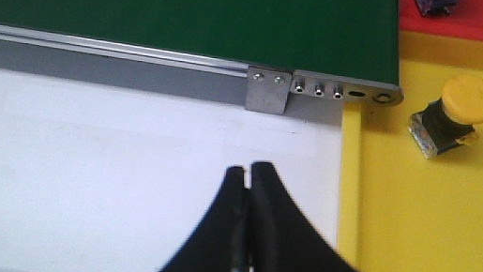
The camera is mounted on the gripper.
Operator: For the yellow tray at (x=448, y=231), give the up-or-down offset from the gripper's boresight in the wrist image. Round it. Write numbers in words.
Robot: down by sixteen centimetres
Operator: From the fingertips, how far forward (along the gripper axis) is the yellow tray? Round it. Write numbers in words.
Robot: nineteen centimetres
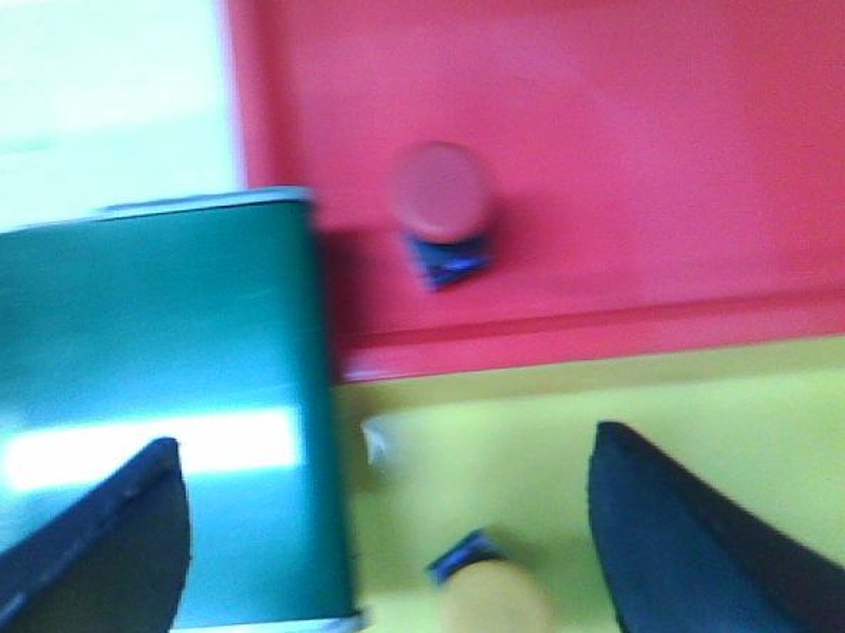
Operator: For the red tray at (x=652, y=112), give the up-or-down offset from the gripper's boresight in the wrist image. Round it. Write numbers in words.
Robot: up by three centimetres
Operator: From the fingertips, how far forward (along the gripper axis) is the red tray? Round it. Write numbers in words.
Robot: twenty-five centimetres
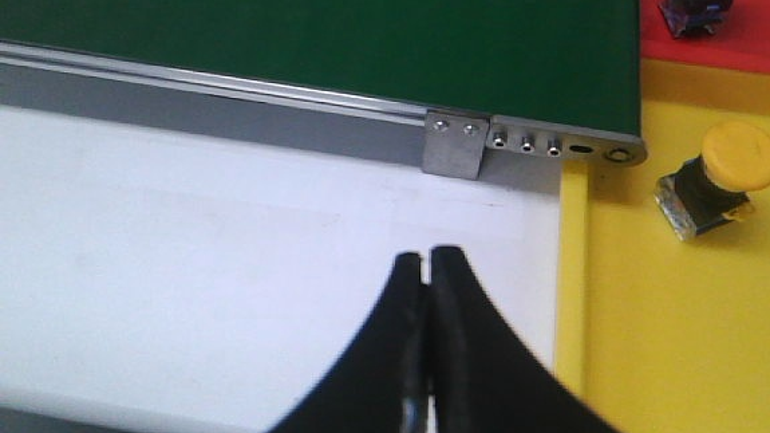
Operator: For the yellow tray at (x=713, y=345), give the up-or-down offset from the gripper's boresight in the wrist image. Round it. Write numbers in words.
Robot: down by sixteen centimetres
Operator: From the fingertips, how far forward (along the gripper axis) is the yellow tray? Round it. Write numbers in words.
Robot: nineteen centimetres
